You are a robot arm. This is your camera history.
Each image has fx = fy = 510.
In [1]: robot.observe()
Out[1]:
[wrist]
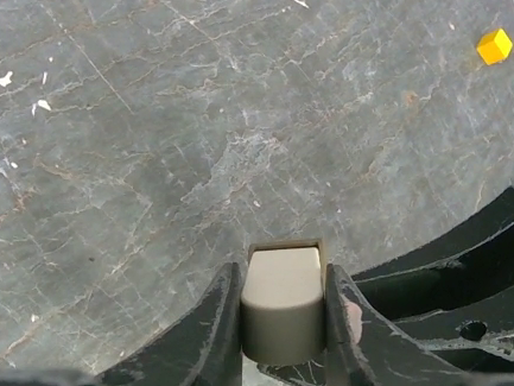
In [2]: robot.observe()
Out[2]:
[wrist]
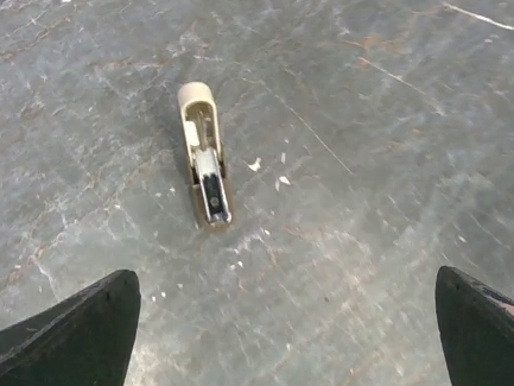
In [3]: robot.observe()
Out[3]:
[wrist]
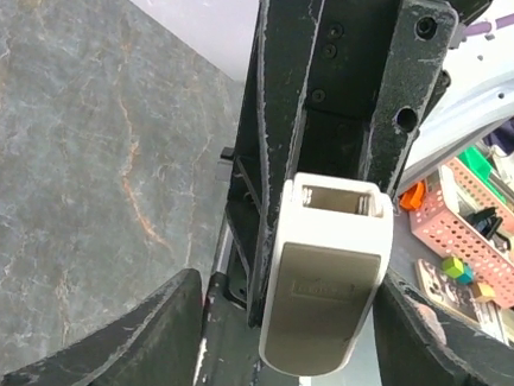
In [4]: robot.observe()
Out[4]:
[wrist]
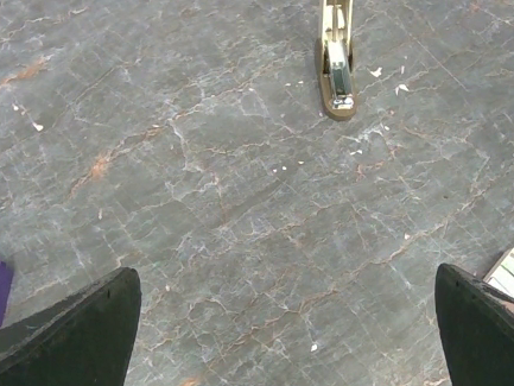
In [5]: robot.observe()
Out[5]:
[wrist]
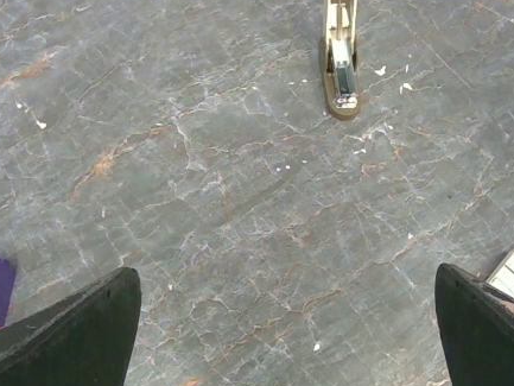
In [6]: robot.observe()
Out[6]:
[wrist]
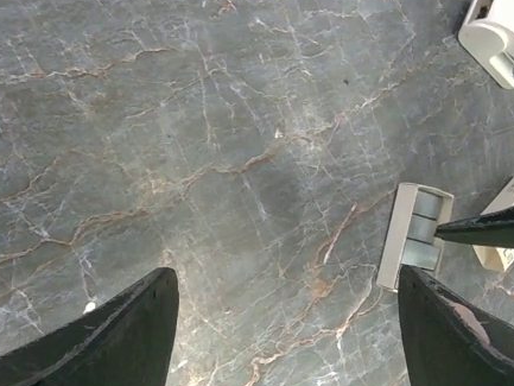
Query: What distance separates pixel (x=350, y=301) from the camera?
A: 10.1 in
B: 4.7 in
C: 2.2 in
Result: A
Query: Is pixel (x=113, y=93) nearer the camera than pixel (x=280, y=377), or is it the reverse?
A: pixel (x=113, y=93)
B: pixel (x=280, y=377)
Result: A
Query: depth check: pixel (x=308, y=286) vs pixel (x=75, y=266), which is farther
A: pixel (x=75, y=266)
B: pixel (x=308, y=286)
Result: B
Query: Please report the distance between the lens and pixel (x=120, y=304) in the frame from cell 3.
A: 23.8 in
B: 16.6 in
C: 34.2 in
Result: B
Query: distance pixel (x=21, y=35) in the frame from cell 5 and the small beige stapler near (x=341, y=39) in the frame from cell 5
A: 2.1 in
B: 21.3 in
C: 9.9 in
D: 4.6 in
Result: C
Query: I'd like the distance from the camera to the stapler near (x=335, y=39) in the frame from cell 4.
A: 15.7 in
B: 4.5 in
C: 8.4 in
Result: A
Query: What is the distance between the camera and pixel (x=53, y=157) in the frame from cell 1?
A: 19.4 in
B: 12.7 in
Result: B
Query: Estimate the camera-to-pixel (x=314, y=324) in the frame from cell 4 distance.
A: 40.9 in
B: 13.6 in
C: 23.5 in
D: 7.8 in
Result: B
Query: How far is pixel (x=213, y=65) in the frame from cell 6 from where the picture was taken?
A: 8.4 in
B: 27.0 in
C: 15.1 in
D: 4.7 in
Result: A
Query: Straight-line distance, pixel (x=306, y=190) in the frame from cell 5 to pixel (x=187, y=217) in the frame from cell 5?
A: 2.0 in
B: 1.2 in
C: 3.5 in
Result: C
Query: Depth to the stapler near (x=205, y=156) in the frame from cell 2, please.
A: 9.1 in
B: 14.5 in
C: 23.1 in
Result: B
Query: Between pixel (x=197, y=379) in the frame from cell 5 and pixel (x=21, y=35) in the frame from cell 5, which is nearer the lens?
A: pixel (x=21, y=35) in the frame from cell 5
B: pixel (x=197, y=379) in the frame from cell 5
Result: B
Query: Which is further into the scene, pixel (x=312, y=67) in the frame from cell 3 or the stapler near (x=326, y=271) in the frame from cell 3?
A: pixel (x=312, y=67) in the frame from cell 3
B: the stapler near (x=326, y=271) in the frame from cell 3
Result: A
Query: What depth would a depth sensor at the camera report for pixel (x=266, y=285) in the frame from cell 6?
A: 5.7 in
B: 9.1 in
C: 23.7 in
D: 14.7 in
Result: B
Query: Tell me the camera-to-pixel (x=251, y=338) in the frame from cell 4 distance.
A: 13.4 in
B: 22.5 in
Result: A
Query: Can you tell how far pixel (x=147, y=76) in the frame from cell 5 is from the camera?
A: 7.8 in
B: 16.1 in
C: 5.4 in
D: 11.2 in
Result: B
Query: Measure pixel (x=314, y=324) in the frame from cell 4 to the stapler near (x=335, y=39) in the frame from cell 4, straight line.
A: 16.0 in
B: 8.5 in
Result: B
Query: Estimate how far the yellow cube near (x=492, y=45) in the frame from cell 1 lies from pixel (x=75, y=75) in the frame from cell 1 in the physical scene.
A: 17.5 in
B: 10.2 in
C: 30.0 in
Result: A
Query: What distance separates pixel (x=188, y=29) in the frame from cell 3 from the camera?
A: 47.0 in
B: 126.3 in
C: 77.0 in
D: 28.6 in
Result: D
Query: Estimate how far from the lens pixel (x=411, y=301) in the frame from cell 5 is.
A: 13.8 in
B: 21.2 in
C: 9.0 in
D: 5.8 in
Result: A
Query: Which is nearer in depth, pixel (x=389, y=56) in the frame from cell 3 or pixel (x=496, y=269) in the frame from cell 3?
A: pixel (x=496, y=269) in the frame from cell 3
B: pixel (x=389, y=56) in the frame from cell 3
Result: B
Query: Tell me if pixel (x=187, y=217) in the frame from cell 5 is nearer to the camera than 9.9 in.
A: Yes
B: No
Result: B
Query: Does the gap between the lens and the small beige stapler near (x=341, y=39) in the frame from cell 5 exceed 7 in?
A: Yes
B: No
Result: A
